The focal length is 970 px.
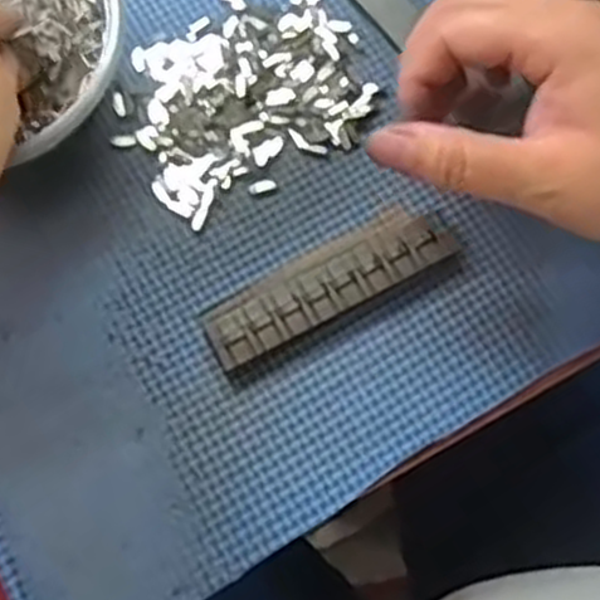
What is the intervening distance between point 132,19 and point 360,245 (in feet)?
0.458

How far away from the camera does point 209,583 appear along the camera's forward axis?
0.341 meters

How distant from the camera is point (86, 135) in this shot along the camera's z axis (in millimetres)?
382

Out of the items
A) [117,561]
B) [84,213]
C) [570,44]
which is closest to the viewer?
[570,44]

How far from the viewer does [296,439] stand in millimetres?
358

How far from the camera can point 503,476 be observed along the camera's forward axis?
498 mm

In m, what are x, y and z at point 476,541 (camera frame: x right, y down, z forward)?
(0.087, 0.119, 0.498)

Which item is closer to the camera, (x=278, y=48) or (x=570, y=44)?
(x=570, y=44)

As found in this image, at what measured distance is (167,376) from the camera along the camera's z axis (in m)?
0.358

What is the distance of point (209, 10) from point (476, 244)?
5.84 inches

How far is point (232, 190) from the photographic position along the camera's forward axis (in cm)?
37.8

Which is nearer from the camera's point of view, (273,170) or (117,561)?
(117,561)

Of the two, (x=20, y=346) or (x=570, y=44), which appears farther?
(x=20, y=346)

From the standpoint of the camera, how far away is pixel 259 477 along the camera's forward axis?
1.152 ft

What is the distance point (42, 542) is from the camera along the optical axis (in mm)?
343

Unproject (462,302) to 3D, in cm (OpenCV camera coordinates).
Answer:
(6.1, 0.0, 37.2)

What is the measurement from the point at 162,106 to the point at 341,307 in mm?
110

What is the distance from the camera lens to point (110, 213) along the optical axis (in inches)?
14.77

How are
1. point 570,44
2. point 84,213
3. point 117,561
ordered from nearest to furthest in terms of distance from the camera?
point 570,44 → point 117,561 → point 84,213

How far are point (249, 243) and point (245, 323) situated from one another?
0.125 ft

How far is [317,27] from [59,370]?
0.567ft

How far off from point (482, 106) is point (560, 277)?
0.237 ft

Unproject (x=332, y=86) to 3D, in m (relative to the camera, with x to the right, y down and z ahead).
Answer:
(0.013, -0.087, 0.389)
